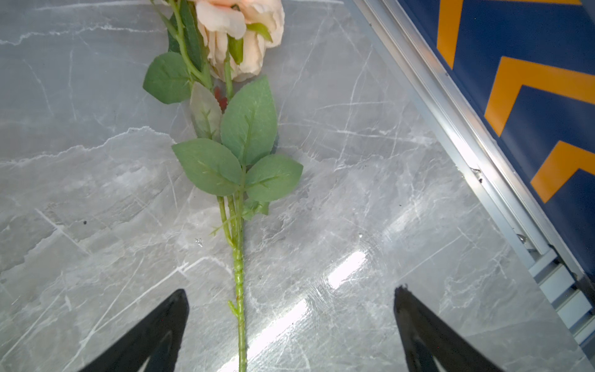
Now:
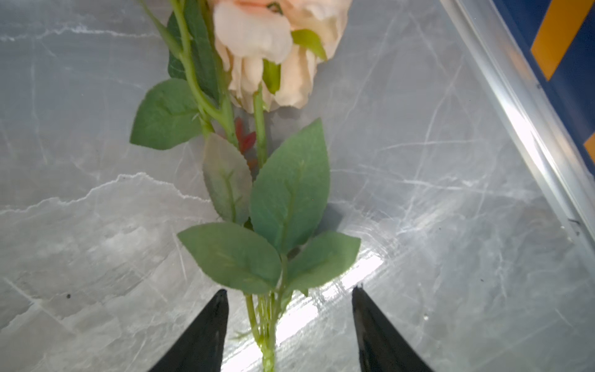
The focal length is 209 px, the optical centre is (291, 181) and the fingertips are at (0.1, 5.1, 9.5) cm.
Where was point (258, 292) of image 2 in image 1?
[227, 193]
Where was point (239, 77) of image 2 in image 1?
[213, 49]
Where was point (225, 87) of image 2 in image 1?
[205, 57]
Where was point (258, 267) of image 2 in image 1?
[226, 172]
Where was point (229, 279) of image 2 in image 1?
[206, 183]
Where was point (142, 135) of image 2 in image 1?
[150, 86]
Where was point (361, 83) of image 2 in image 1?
[303, 63]
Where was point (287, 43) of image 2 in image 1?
[242, 26]
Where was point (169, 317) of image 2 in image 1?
[163, 239]
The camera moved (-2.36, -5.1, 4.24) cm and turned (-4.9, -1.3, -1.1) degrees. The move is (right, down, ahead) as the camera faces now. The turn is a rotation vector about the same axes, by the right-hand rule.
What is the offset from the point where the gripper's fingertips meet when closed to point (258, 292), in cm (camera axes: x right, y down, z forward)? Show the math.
In image 1: (227, 193)
Lens distortion: small
Without the rotation = (227, 193) rotated by (4.9, 1.3, 1.1) degrees = (232, 174)
Parallax in y = 174 - 292 = -118 px
Pixels from centre = 174 - 181 = -7 px
Depth = (focal length * move down - pixels from centre * move ahead) / parallax = (209 * (-5.1) - (-7) * 4.24) / (-118) = (-1065.9 - (-29.68)) / (-118) = -1036.22 / (-118) = 8.8 cm
Right of the camera ~ -1.4 cm
Down from the camera ~ 4.4 cm
Offset = (right, down, depth) - fingertips = (-1.4, 4.4, 8.8) - (0.1, 5.1, 9.5) = (-1.5, -0.7, -0.7) cm
Is that point where the fingertips would close? yes
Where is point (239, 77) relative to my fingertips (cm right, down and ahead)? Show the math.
In image 1: (213, 49)
Lens distortion: small, but non-square pixels can throw off triangulation
Estimated depth ~ 8.3 cm
Right of the camera ~ -2.1 cm
Down from the camera ~ -3.8 cm
Offset = (right, down, depth) - fingertips = (-2.1, -3.8, 8.3) - (0.1, 5.1, 9.5) = (-2.2, -8.9, -1.2) cm
Is that point where the fingertips would close? no
